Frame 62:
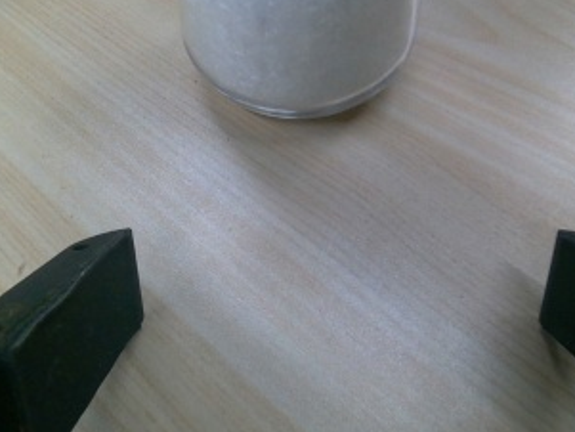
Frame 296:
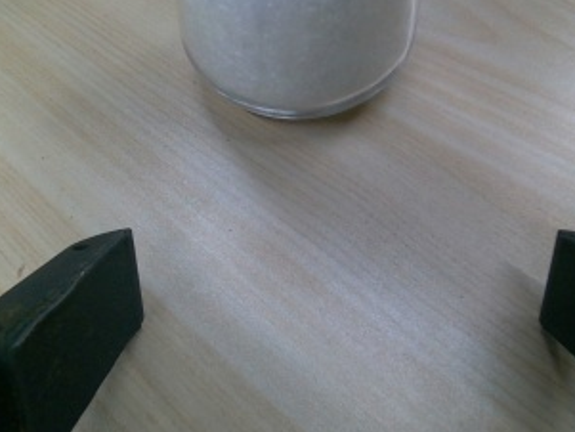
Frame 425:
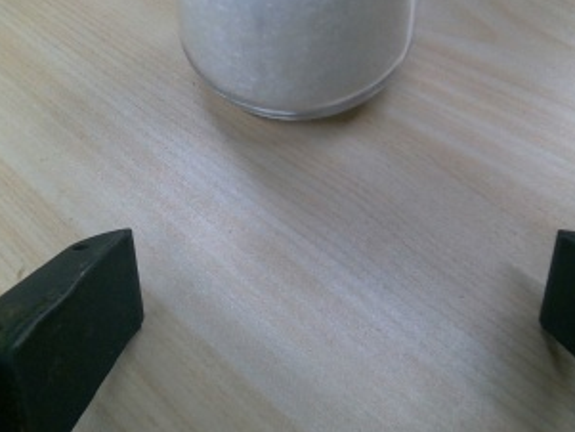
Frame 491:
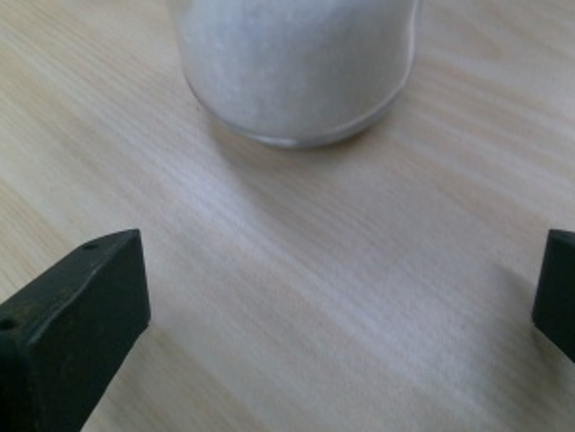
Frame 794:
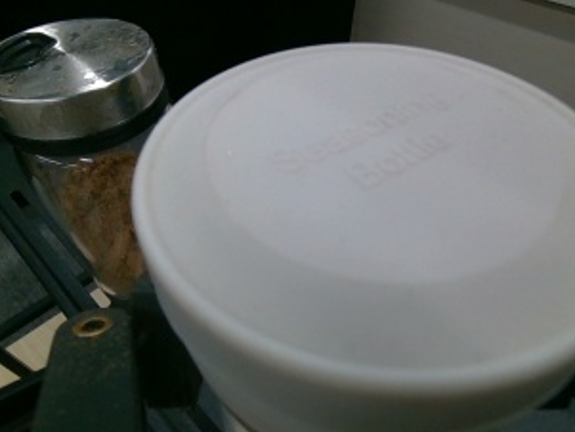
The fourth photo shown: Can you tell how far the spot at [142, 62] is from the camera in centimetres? around 18.9 cm
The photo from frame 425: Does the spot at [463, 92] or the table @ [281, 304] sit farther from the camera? the spot at [463, 92]
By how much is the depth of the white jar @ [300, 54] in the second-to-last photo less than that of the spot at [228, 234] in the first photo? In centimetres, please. 2.1 cm
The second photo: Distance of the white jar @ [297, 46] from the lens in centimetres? around 12.6 cm
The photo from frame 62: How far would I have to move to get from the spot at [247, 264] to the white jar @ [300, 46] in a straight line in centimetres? around 7.0 cm
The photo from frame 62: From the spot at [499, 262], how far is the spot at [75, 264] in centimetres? around 12.1 cm
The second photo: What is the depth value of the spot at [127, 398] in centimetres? around 11.6 cm
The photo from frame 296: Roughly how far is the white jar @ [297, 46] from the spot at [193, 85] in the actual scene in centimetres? around 6.2 cm
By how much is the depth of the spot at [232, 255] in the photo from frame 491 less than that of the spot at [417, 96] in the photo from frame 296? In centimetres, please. 2.2 cm
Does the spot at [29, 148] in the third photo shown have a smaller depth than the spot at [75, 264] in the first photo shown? no
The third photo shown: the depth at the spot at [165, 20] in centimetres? around 19.1 cm
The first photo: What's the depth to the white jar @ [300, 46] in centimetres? around 12.6 cm
